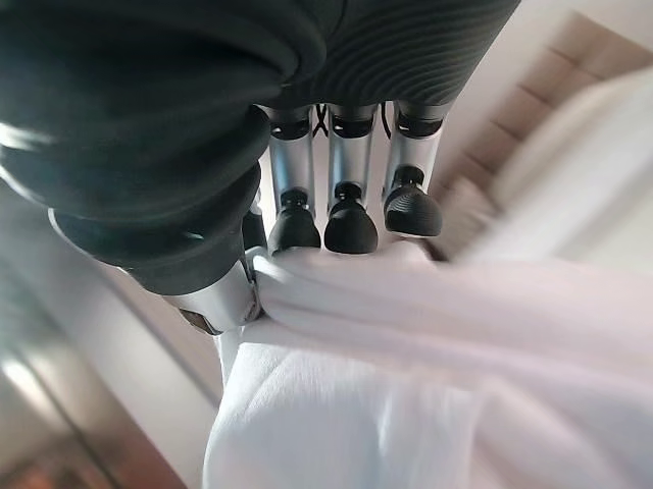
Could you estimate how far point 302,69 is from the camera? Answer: approximately 2.6 inches
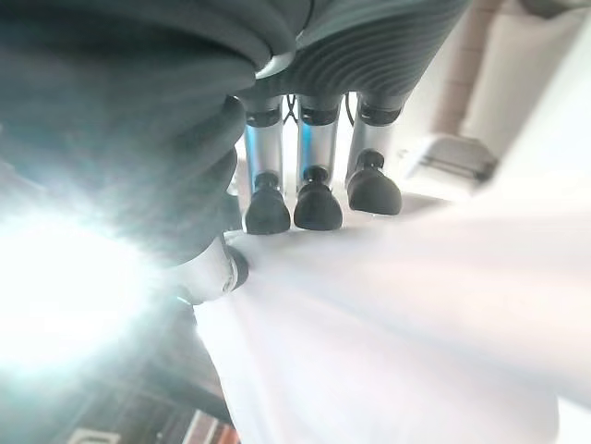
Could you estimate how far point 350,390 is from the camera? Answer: approximately 5.2 inches
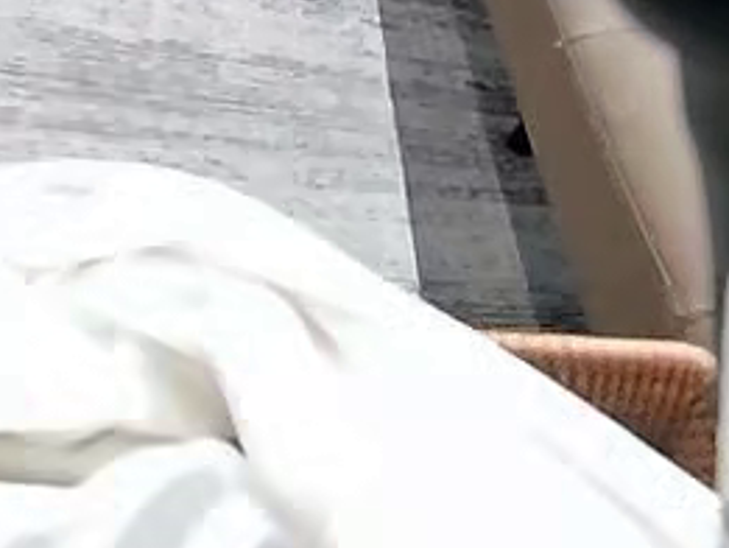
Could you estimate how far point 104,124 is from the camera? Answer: approximately 28.5 inches
